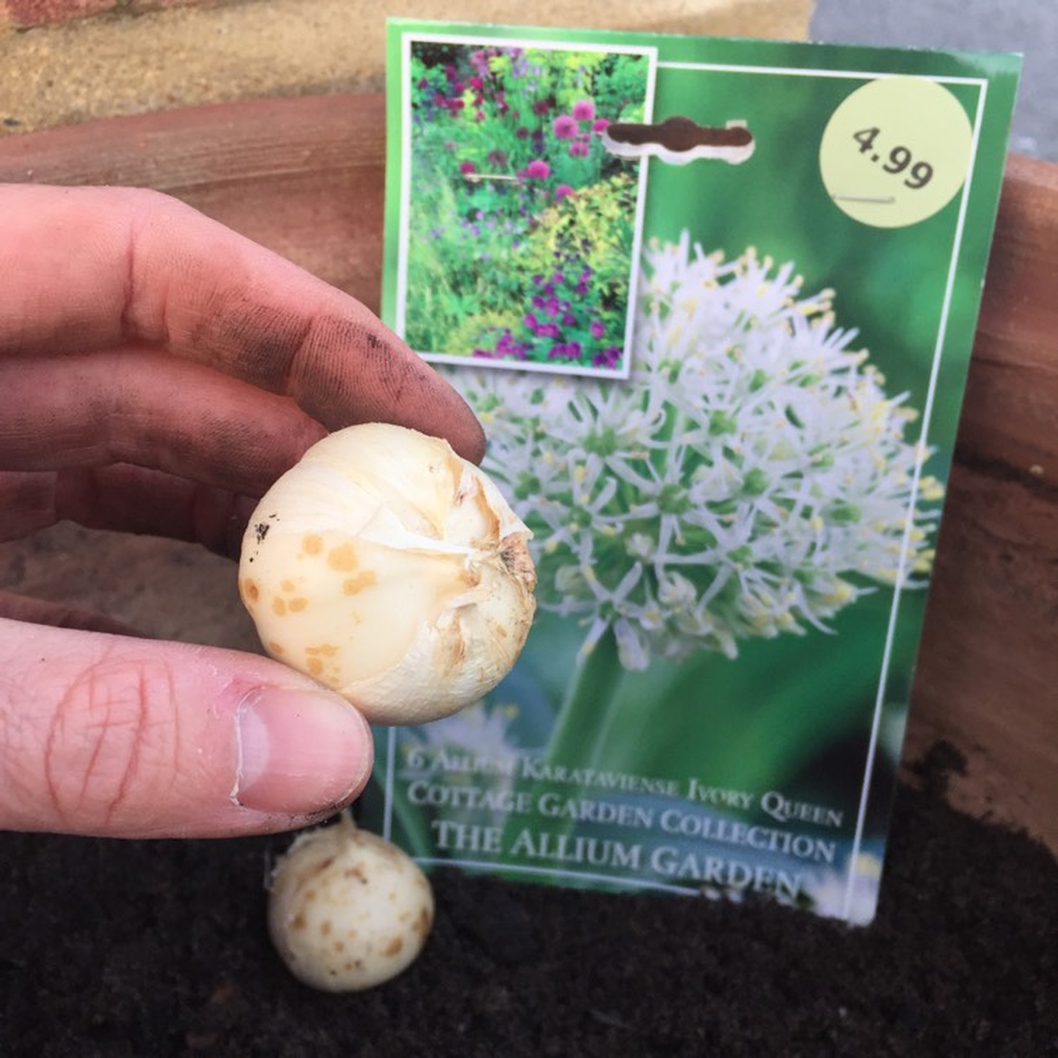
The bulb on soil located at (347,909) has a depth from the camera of 266 millimetres.
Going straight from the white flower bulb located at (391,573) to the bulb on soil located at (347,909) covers 84 millimetres.
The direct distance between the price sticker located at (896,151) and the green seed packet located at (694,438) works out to 55 millimetres.
